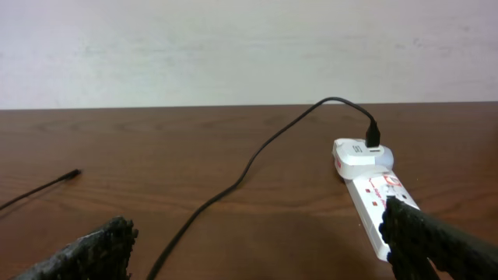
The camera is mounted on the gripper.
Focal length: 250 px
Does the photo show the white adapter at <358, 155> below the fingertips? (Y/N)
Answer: N.
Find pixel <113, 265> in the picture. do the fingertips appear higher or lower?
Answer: Higher.
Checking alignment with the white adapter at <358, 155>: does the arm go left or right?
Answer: Right.
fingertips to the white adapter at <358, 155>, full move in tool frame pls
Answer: 0.139 metres to the right, 0.080 metres down and 0.208 metres forward.
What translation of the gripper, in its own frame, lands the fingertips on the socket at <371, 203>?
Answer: 0.142 metres to the right, 0.115 metres down and 0.160 metres forward.
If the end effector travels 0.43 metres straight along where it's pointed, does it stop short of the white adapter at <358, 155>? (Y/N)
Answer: N.
